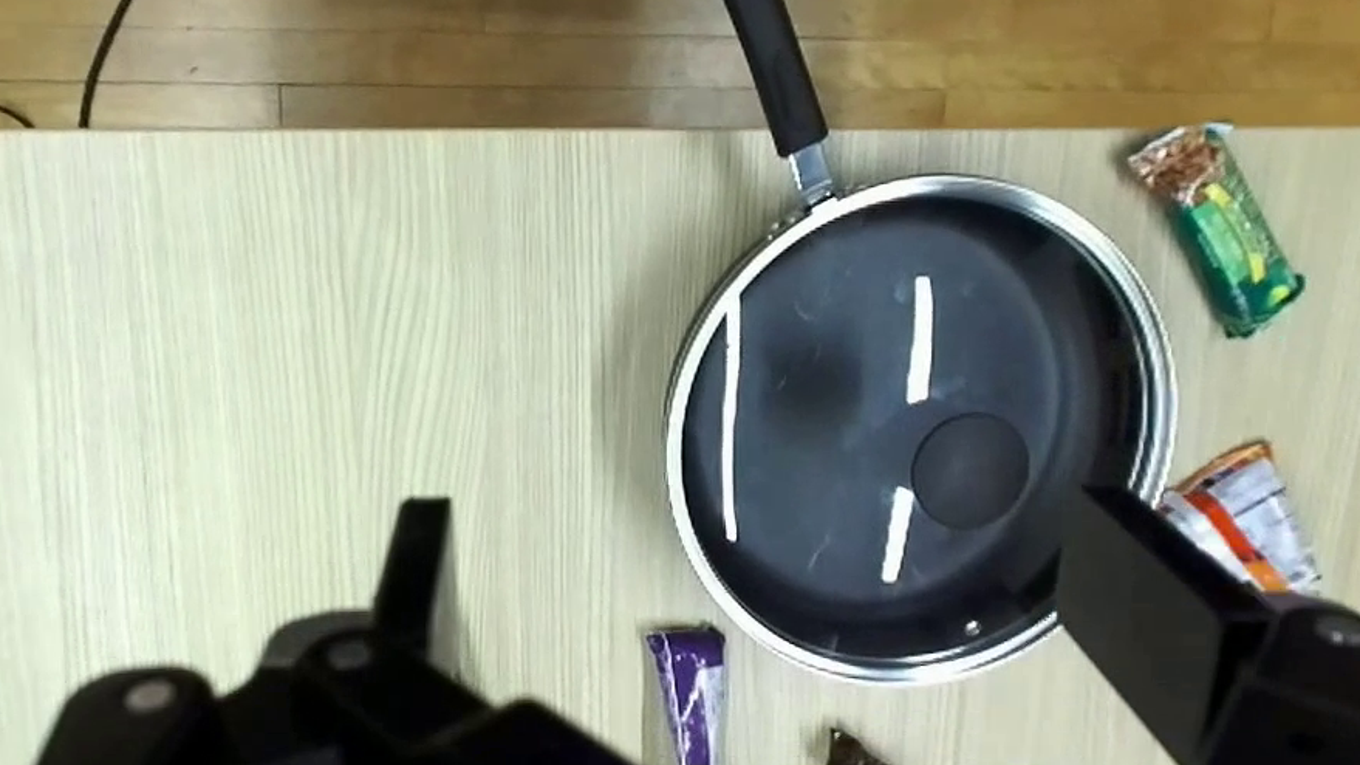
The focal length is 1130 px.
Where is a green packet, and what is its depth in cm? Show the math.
Position in the image: (1224, 231)
Edges: (1167, 132), (1277, 315)
Apparent size = sqrt((1277 - 1167)**2 + (315 - 132)**2) = 214 px
True size ~ 12.1 cm
Depth = focal length * true size / apparent size = 1130 * 12.1 / 214 = 63.9 cm
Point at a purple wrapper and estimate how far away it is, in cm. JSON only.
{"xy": [692, 702], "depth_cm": 67.3}
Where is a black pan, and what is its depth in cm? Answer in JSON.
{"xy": [830, 363], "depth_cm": 64.2}
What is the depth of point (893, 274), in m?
0.633
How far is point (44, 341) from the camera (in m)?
0.599
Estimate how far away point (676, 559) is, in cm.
66.5
